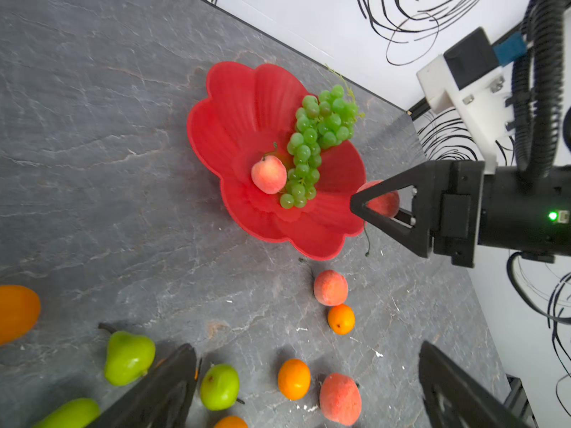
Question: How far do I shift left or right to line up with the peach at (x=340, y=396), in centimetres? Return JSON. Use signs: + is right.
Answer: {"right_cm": 3.3}

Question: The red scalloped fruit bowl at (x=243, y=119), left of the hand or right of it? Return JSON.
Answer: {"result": "left"}

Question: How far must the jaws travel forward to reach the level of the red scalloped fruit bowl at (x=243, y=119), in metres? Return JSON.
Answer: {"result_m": 0.275}

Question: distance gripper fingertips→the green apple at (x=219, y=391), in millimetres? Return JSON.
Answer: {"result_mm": 141}

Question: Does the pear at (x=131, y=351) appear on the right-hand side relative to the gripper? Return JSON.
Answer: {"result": false}

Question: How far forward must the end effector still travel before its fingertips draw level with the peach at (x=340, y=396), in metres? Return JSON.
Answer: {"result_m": 0.076}

